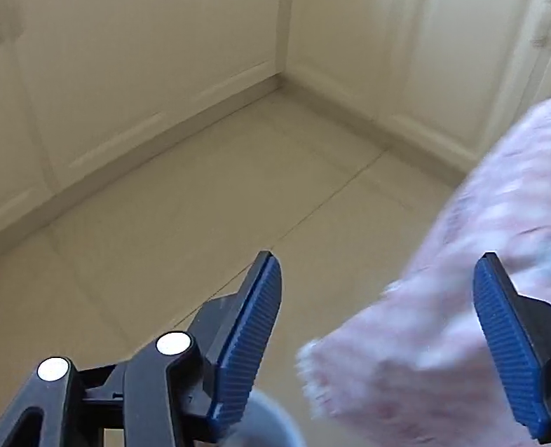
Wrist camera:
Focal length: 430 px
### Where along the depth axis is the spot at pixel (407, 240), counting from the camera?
The camera sees the spot at pixel (407, 240) at a depth of 43.1 in.

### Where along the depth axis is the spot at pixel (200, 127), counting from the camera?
The camera sees the spot at pixel (200, 127) at a depth of 52.9 in.

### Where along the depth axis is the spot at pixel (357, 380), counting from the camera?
The camera sees the spot at pixel (357, 380) at a depth of 14.0 in.

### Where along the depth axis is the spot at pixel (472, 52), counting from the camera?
The camera sees the spot at pixel (472, 52) at a depth of 36.2 in.

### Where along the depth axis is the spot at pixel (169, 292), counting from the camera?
The camera sees the spot at pixel (169, 292) at a depth of 39.1 in.

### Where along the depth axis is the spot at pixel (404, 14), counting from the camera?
The camera sees the spot at pixel (404, 14) at a depth of 39.2 in.

